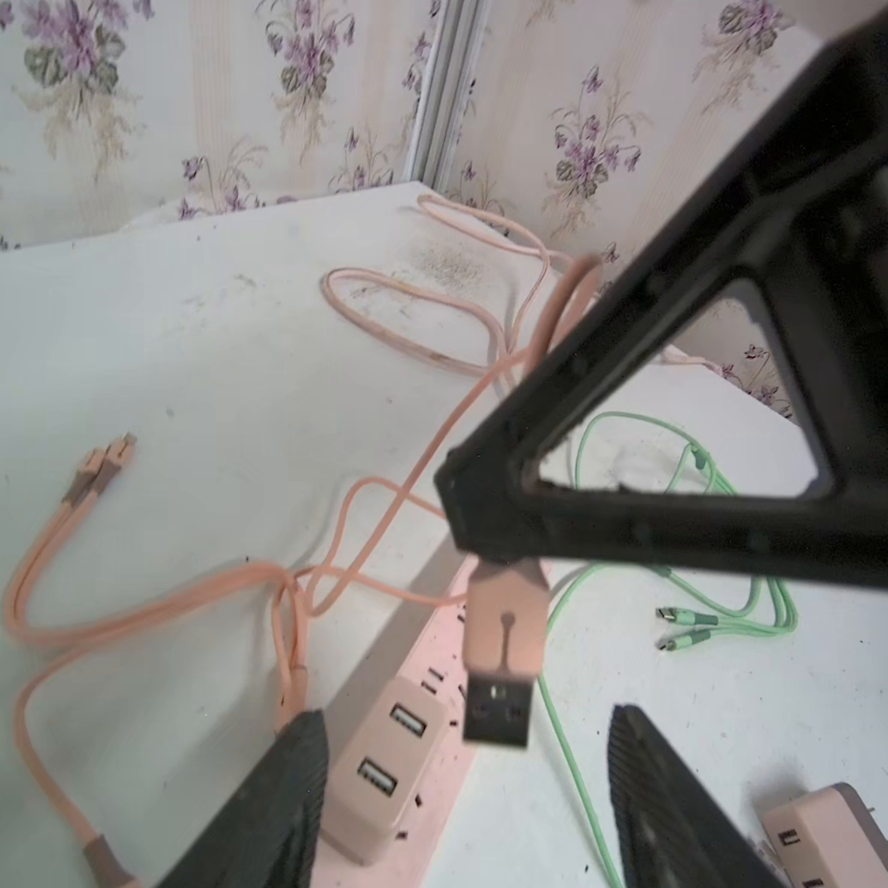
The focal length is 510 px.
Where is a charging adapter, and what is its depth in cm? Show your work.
Location: (373, 782)
Edge pixels: (341, 751), (416, 788)
Apparent size = sqrt((416 - 341)**2 + (788 - 751)**2) = 84 px
Physical size ~ 2.5 cm
Depth = focal length * physical size / apparent size = 510 * 2.5 / 84 = 15.2 cm
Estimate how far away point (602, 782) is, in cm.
24.5
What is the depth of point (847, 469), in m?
0.068
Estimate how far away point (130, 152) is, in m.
0.410
